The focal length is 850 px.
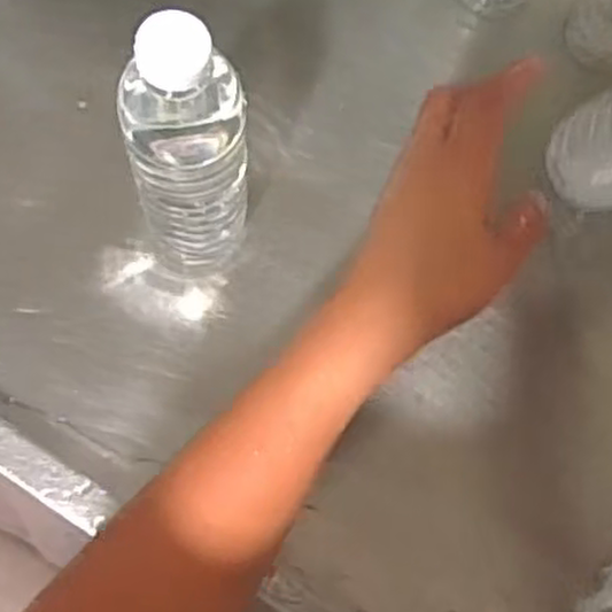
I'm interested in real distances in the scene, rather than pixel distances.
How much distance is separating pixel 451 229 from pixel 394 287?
0.038 metres

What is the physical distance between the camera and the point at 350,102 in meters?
0.562

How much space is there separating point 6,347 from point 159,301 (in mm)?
95

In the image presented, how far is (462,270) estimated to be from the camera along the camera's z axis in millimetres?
371

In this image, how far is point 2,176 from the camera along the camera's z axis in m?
0.551

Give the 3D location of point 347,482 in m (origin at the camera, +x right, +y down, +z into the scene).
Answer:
(0.024, 0.103, 0.504)

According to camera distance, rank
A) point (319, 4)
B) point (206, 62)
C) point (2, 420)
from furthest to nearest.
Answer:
point (319, 4), point (2, 420), point (206, 62)

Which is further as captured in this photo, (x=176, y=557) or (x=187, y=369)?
(x=187, y=369)

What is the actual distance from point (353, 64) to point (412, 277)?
26.0 cm

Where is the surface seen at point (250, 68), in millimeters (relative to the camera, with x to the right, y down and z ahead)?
(-37, -160, 568)

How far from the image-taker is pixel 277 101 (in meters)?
0.559

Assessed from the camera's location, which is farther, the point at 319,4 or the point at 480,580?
the point at 319,4

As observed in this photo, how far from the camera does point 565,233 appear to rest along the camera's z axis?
1.814ft

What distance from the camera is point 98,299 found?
1.724 ft

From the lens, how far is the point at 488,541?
511 millimetres

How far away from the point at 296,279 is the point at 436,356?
0.324 feet

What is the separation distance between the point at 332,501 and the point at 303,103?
255mm

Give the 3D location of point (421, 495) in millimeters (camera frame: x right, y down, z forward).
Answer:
(67, 110, 507)

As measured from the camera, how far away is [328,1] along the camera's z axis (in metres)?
0.607

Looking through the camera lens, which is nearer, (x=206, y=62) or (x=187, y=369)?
(x=206, y=62)

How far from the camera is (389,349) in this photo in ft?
1.189

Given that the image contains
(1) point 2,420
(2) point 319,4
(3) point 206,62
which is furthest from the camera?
(2) point 319,4

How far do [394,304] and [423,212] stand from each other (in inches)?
1.74
